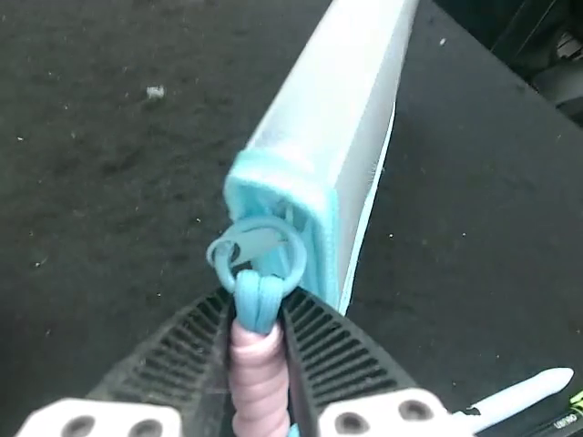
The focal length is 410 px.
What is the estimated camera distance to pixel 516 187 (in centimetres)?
29.8

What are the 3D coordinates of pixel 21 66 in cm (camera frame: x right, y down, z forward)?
(-14.5, -8.1, 22.5)

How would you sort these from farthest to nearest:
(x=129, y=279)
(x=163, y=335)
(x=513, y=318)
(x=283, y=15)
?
(x=283, y=15) > (x=513, y=318) > (x=129, y=279) > (x=163, y=335)

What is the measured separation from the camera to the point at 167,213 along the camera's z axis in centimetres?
20.8

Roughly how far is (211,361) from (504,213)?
25.3cm

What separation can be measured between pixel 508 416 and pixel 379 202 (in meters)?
0.13

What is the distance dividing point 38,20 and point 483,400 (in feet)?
1.07

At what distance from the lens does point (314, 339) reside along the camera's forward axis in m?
0.10

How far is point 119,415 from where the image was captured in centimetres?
7.3

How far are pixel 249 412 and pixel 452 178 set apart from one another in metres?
0.22

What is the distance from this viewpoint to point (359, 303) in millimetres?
215

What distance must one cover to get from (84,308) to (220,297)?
95 mm

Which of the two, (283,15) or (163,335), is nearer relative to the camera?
(163,335)

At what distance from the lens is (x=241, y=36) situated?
0.959 ft

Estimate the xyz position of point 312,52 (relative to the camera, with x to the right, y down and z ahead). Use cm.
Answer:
(1.0, -5.9, 15.0)

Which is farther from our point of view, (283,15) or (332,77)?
(283,15)

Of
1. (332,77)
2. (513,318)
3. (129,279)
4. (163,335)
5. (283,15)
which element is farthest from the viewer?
(283,15)

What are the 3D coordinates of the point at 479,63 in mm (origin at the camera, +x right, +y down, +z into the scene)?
(171, -135, 367)

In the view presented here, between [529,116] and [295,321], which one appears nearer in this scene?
[295,321]

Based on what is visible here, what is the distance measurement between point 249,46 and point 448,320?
220mm

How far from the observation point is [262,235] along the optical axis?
4.62 inches

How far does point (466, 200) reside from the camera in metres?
0.28

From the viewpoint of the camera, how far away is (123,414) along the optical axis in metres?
0.07
